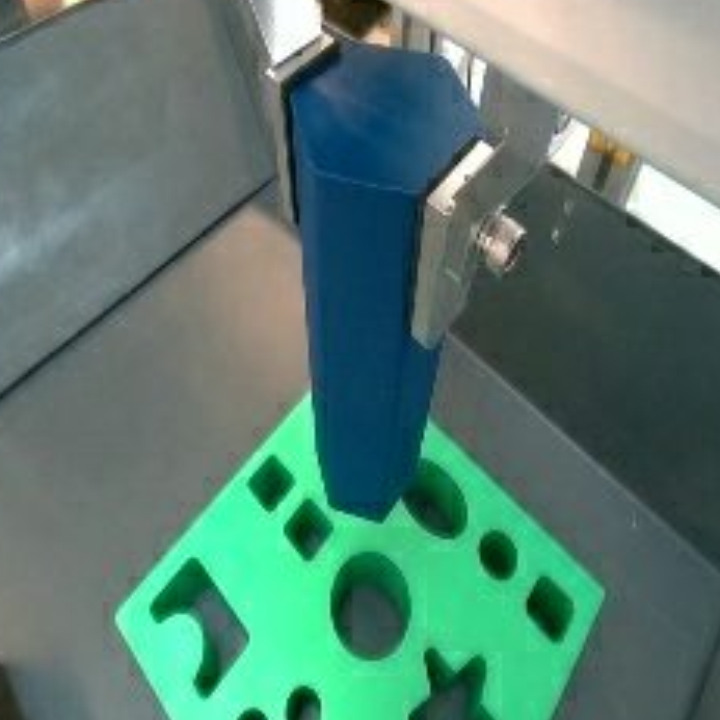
[request] Distance of the spot at column 596, row 593 relative to the bar at column 366, row 328? Tell me briefly.
[reply] Around 27 centimetres.
[request] Could you check which is nearer to the camera, the bar at column 366, row 328 or the spot at column 596, row 593? Tell me briefly.
[reply] Closer: the bar at column 366, row 328
[request] what depth is the spot at column 550, row 456 at
Tell me briefly.
[reply] It's roughly 42 centimetres from the lens.
[request] Ranking the spot at column 54, row 360 and the spot at column 369, row 244 by distance from the camera, which comes out farther? Tell me briefly.
[reply] It would be the spot at column 54, row 360.
[request] what is distance between the spot at column 550, row 456 and the spot at column 132, row 425
Tell me briefly.
[reply] Roughly 37 centimetres in a straight line.
[request] What distance separates the spot at column 238, row 425 from the camera? Tell me briefly.
[reply] The camera is 43 centimetres from the spot at column 238, row 425.
[request] Of the spot at column 621, row 649 and the spot at column 132, row 425, which lies nearer to the camera? Tell me briefly.
[reply] The spot at column 621, row 649 sits closer.
